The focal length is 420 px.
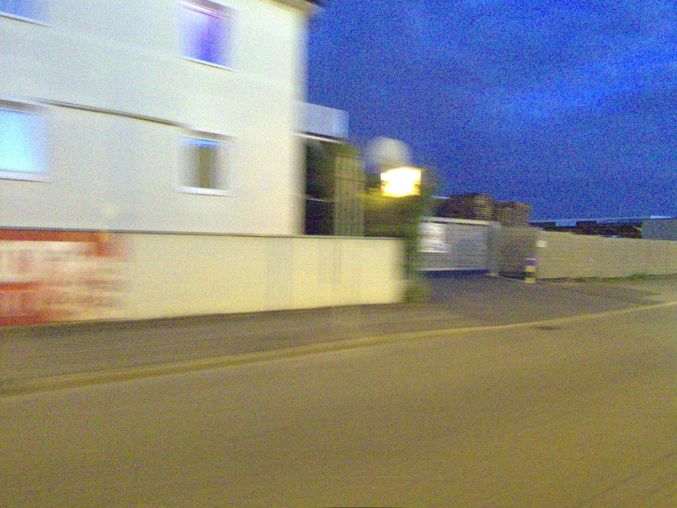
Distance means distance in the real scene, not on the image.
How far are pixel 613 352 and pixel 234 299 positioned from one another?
6.73m

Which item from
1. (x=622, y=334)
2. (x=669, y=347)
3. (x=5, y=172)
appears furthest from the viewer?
(x=5, y=172)

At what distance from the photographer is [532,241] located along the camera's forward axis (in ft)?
54.8

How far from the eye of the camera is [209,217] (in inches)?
404

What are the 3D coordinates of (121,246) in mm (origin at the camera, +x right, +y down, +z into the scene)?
(-3653, -121, 7276)

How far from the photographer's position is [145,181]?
9.58m

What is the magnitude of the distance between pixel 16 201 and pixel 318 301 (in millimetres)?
6159

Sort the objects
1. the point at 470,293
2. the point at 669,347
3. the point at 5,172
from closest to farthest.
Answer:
the point at 669,347, the point at 5,172, the point at 470,293

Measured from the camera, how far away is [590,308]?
36.9 feet

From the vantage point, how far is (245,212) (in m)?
10.7

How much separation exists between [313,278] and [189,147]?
441cm

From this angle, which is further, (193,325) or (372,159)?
(372,159)

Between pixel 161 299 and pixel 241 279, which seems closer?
pixel 161 299

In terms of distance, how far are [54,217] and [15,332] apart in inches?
119

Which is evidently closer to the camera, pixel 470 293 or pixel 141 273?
pixel 141 273

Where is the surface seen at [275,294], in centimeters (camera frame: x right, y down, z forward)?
(-128, 80, 869)

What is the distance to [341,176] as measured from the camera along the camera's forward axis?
1154 cm

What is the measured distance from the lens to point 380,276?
10057 mm

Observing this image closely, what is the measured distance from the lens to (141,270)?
7.42m

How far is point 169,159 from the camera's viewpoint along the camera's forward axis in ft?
32.1

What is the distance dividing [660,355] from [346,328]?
5015 mm

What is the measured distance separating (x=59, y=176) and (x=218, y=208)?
124 inches

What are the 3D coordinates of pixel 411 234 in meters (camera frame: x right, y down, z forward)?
(1.80, -0.45, 10.12)
